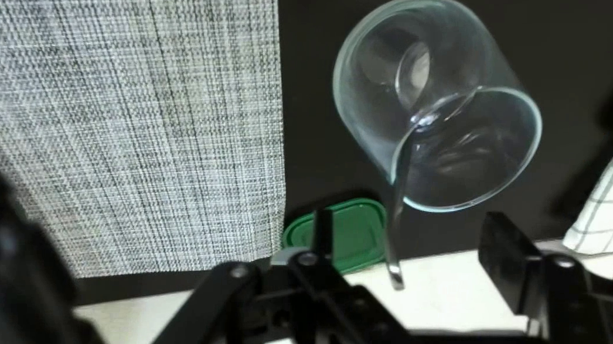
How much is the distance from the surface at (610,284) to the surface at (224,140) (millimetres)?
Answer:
230
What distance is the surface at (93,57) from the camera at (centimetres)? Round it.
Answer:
24
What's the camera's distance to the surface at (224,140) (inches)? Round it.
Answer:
11
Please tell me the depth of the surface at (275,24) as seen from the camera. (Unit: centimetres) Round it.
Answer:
25
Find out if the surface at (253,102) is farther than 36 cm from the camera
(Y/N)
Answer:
N
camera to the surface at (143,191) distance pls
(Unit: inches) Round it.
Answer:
12
